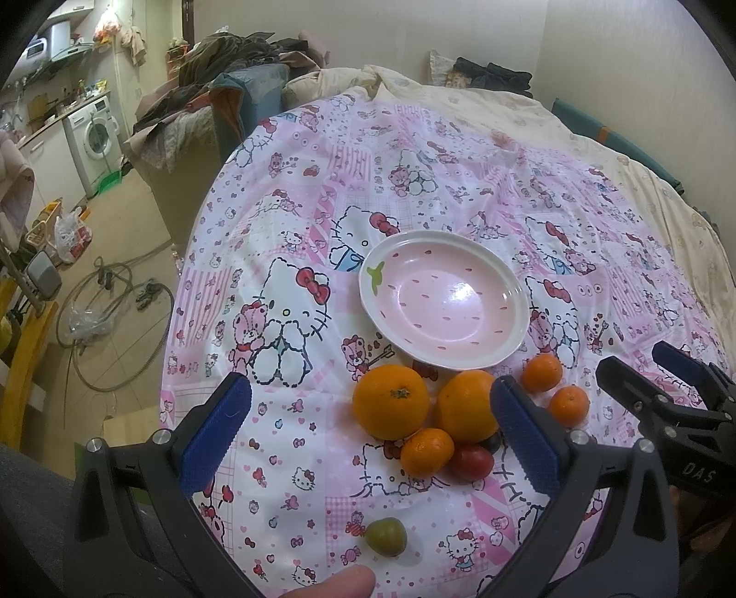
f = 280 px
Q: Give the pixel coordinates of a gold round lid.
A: Gold round lid not found
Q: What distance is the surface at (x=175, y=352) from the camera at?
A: 0.269 m
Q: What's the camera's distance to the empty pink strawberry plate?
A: 0.326 m
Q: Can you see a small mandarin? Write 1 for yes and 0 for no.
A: 1
